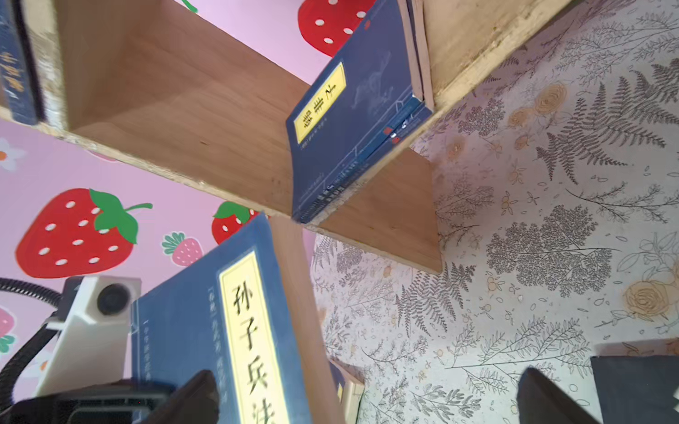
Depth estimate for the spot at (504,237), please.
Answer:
358 millimetres
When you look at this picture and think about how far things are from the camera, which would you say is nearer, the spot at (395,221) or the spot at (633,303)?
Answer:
the spot at (633,303)
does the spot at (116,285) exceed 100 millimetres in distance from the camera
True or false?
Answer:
true
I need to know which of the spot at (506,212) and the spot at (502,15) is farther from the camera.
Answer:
the spot at (506,212)
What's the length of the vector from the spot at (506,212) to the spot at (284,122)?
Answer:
295 millimetres
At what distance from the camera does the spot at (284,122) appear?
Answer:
383 millimetres
